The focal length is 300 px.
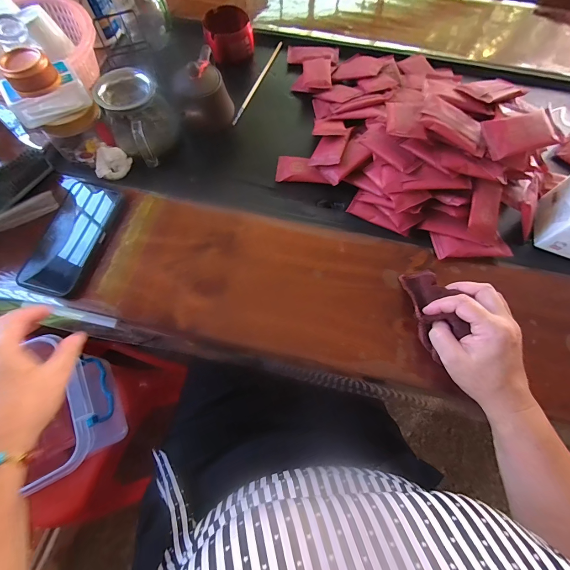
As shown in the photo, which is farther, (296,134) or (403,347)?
(296,134)

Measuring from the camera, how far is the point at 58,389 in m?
0.28

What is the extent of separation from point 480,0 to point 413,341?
684mm

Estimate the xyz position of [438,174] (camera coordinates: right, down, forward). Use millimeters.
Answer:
(191, -138, 368)

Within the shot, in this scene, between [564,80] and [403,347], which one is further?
[564,80]

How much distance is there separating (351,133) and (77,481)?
715mm

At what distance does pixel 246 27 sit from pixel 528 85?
1.691 ft

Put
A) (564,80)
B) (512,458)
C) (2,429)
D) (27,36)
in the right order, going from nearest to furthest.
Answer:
1. (2,429)
2. (512,458)
3. (27,36)
4. (564,80)

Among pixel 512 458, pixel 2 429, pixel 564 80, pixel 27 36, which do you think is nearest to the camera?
pixel 2 429

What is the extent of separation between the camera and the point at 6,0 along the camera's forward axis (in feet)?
1.37

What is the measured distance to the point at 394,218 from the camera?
409mm

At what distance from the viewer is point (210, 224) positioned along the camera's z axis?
0.41m

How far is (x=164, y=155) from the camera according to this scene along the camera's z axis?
457 millimetres

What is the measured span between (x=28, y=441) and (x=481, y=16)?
0.95 m

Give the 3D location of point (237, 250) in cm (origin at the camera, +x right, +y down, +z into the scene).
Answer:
(-6.3, -4.6, 39.2)

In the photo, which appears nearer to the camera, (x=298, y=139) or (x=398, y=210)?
(x=398, y=210)

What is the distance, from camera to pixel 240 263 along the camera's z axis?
15.15 inches

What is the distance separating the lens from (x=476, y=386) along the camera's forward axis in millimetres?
296

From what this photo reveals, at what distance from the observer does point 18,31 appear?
14.34 inches

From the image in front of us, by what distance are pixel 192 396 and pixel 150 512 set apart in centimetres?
15.6

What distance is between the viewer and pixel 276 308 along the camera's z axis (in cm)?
36.5

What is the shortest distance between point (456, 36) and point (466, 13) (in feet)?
0.17

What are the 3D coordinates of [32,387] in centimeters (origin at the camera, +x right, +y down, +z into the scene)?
(-22.1, 8.9, 25.8)
